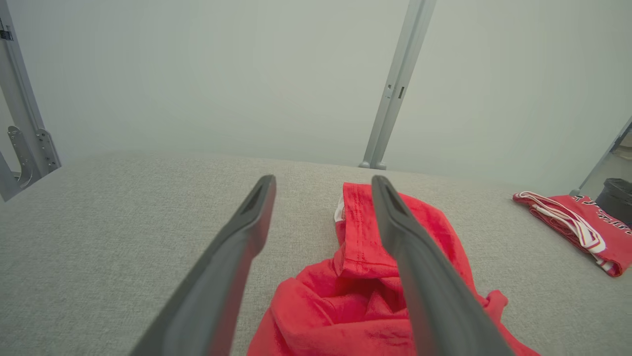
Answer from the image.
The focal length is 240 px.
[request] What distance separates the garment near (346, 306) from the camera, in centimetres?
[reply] 20.6 centimetres
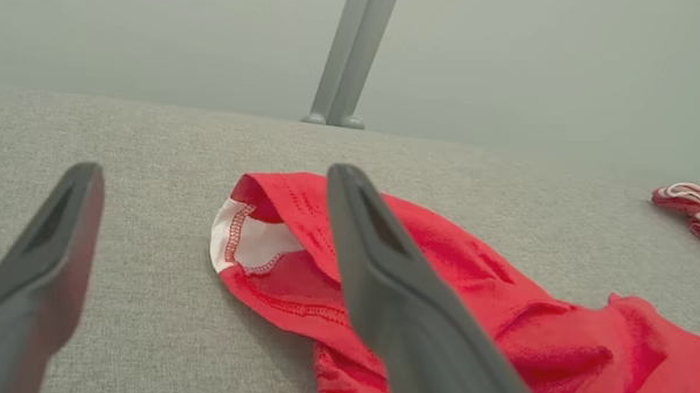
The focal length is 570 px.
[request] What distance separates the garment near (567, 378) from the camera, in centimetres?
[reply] 26.4 centimetres
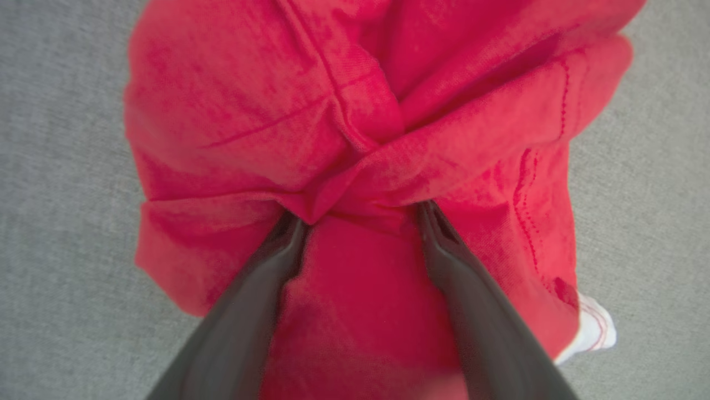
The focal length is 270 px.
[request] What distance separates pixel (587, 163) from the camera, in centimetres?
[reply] 12.1 centimetres
